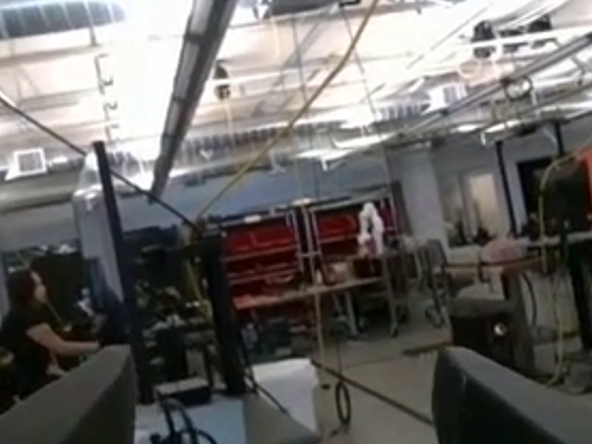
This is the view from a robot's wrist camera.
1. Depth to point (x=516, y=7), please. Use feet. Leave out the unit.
17.2
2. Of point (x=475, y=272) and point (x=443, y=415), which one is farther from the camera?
point (x=475, y=272)
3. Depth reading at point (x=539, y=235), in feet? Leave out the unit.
17.5
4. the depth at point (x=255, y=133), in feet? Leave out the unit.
17.5
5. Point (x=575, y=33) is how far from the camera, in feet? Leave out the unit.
18.0
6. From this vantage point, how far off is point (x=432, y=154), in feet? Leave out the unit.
18.5
